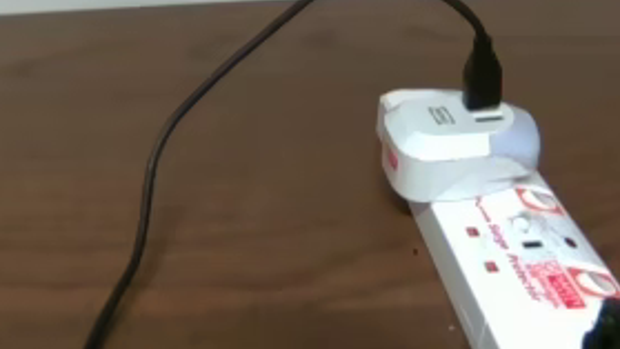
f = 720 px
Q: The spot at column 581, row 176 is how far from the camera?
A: 16.2 inches
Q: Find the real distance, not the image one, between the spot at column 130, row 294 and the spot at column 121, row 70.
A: 8.7 inches
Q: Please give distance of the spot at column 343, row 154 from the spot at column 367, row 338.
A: 5.4 inches
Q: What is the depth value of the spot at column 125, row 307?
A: 12.6 inches
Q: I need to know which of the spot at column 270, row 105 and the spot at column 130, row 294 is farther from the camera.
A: the spot at column 270, row 105
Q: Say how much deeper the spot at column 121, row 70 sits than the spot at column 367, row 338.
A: 7.4 inches
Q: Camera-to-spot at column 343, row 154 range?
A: 16.7 inches
